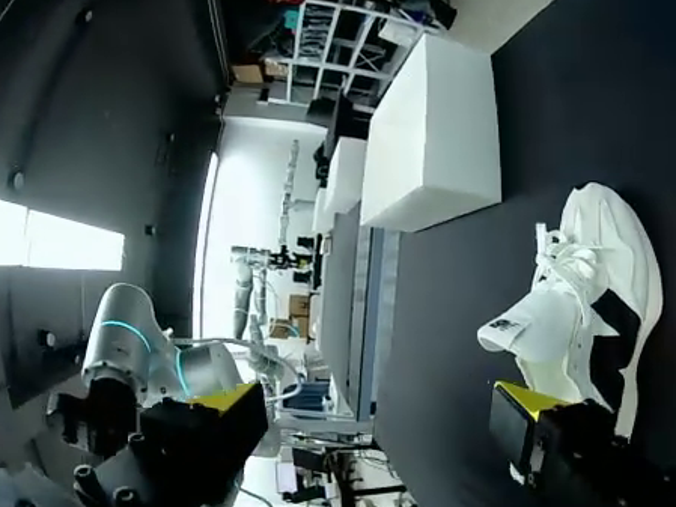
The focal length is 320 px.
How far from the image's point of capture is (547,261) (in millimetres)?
225

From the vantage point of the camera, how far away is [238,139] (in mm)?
4808

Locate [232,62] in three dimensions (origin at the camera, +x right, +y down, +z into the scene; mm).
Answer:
(-1685, -2895, 3993)

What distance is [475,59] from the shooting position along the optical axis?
1.506ft

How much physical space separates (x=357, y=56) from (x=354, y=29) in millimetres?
430

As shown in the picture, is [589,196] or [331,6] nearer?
[589,196]

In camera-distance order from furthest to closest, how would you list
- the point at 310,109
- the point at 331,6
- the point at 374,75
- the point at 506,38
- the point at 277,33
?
1. the point at 310,109
2. the point at 374,75
3. the point at 277,33
4. the point at 331,6
5. the point at 506,38

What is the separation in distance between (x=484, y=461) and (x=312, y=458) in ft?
6.569

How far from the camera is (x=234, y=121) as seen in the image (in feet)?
15.737

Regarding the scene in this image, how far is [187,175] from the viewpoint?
4.506m

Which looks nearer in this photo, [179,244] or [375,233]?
[375,233]

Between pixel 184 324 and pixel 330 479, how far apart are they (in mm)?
3524

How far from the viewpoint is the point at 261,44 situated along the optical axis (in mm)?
3125

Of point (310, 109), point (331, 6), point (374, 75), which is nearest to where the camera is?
point (331, 6)

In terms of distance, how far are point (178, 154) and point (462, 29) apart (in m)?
4.359

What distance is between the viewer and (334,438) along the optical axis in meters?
2.005

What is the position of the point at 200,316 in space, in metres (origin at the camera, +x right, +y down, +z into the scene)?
(-2.182, 0.953, 4.591)

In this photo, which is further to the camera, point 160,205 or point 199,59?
point 160,205

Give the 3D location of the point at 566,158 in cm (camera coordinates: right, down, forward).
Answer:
(27.9, -12.5, 30.5)

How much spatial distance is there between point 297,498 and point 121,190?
15.972 ft

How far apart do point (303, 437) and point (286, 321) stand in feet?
8.319

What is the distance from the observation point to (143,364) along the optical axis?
34.7 centimetres

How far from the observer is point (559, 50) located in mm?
297
